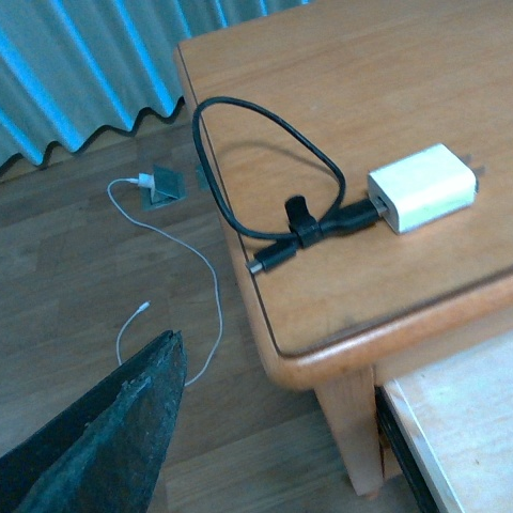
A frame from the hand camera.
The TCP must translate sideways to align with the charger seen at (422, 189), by 52 millimetres right.
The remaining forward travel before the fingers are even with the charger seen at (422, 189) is 140 millimetres.
